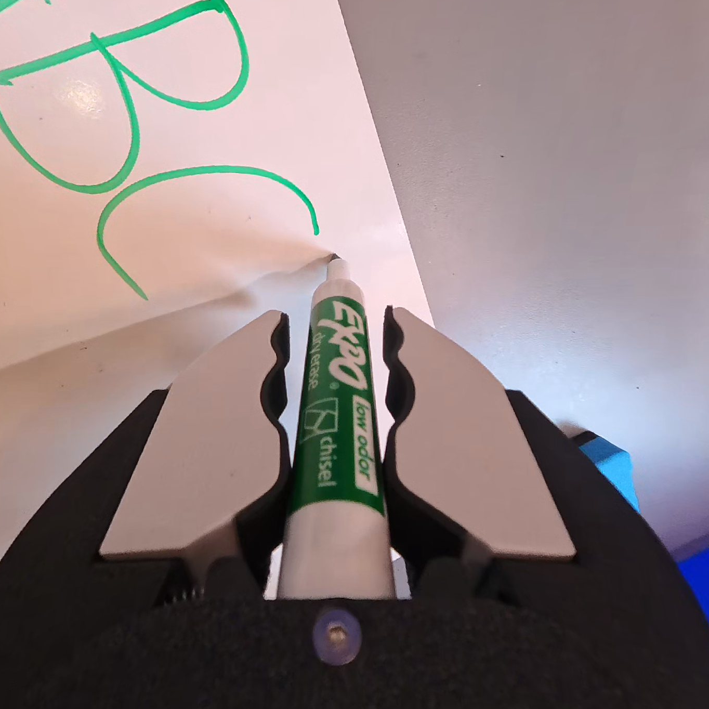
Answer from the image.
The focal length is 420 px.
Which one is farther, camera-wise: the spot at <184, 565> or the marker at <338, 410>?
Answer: the marker at <338, 410>
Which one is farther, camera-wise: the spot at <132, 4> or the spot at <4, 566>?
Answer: the spot at <132, 4>
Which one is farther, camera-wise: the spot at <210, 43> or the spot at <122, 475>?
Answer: the spot at <210, 43>
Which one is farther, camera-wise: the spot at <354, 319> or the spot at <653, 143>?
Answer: the spot at <653, 143>
